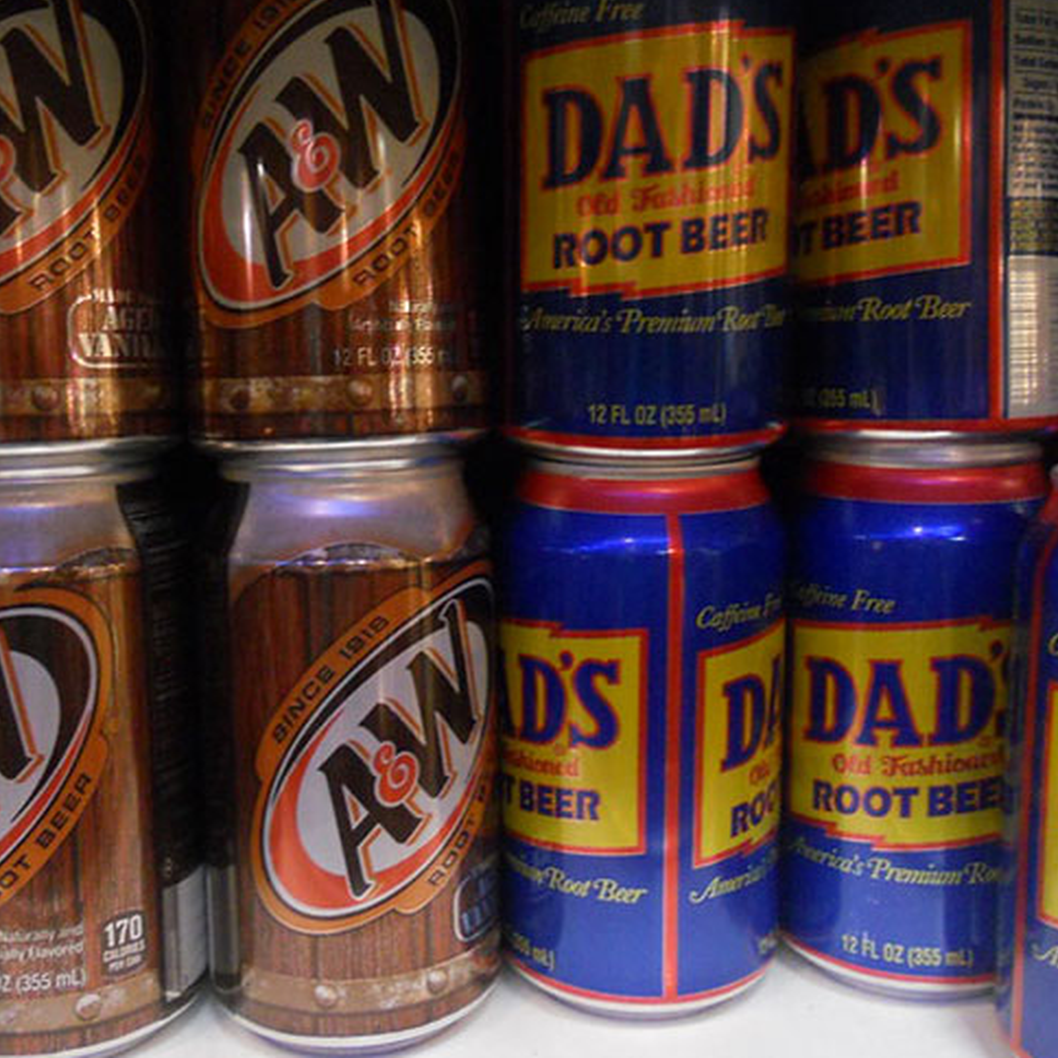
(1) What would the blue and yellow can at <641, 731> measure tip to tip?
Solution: Maybe 11.8cm.
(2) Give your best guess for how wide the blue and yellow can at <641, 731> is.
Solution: About 5.9cm, judging by the image.
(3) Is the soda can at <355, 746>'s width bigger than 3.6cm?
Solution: yes
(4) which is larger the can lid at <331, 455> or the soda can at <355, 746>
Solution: Probably the soda can.
